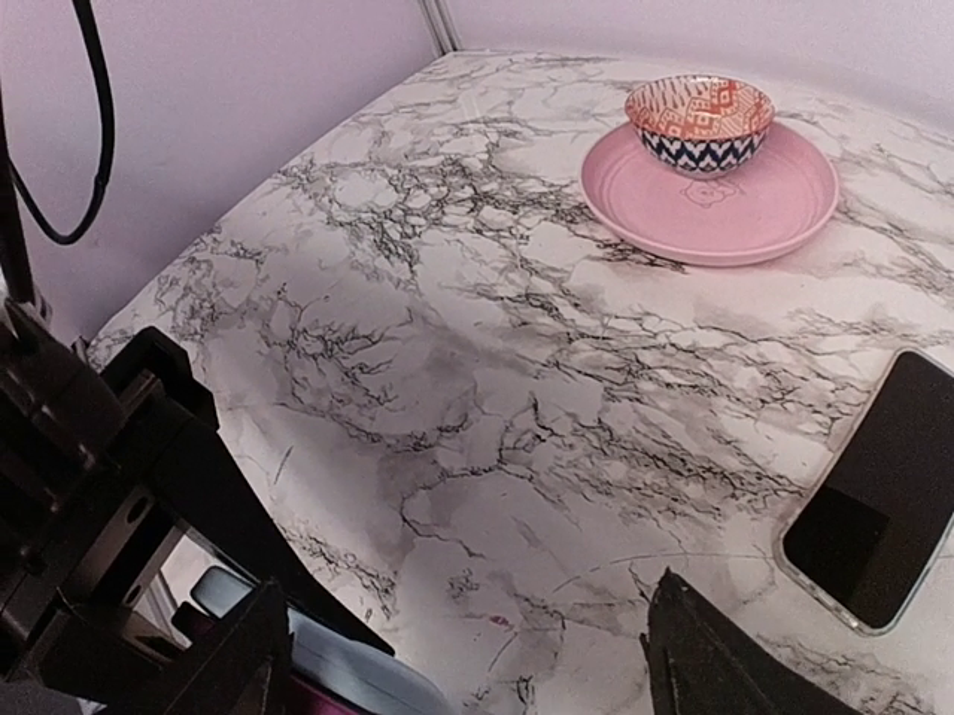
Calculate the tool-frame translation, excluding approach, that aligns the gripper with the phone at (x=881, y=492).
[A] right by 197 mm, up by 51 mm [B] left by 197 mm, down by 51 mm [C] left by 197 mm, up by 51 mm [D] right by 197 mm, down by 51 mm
[D]
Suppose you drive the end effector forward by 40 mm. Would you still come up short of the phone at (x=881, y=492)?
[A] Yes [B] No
[A]
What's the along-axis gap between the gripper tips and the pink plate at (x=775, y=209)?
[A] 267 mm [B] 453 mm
[A]
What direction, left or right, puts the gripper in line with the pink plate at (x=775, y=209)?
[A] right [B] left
[A]
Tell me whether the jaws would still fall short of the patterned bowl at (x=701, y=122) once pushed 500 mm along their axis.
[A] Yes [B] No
[B]
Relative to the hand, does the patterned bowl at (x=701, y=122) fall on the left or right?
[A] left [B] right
[B]
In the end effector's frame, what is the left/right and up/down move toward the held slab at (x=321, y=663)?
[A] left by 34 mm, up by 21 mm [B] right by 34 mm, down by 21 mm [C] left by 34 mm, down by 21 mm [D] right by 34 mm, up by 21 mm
[C]
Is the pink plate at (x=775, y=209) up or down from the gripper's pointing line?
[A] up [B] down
[A]
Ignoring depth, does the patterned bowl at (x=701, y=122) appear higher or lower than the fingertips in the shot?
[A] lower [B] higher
[B]
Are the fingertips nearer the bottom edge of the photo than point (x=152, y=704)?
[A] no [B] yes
[A]
